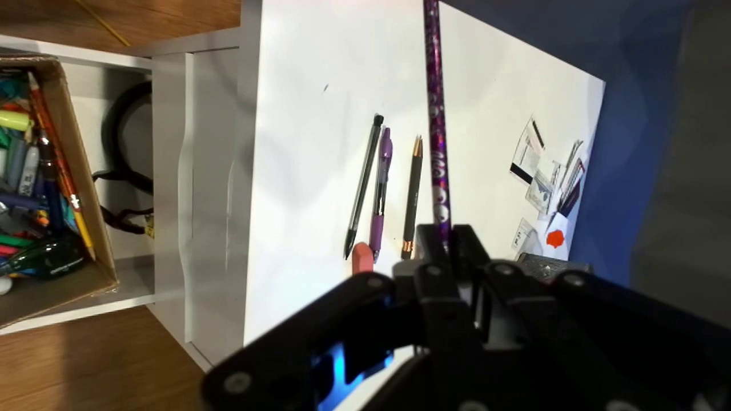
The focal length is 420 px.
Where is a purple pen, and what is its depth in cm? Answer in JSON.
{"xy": [386, 147], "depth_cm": 42.1}
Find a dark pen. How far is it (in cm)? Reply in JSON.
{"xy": [379, 117], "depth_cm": 40.6}
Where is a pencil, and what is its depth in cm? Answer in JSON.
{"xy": [36, 96], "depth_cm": 41.7}
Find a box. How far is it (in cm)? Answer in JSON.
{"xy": [36, 295], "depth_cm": 43.5}
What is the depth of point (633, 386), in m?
0.074
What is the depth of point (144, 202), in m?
0.646
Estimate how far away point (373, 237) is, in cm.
44.0
